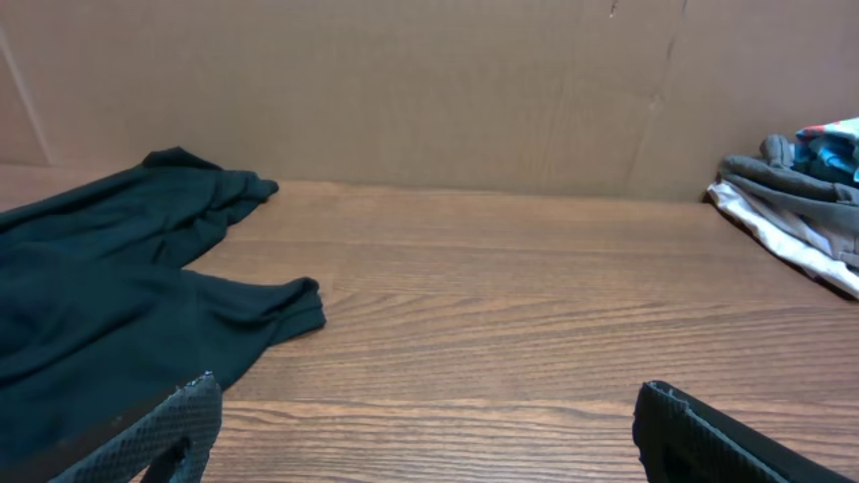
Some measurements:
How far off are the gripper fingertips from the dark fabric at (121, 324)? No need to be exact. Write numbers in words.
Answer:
Three hundred sixteen millimetres.
